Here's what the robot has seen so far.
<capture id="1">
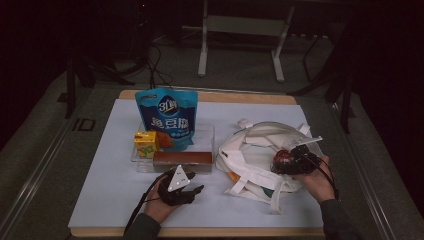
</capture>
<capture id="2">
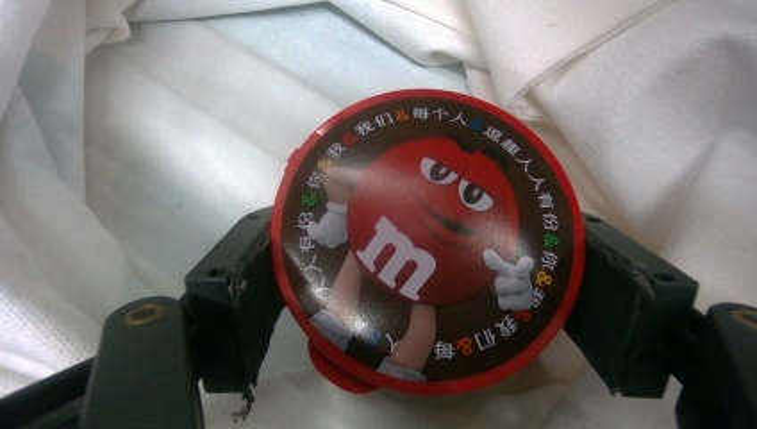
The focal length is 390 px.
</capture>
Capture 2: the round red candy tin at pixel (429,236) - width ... 66 mm
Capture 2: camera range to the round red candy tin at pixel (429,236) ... 82 mm
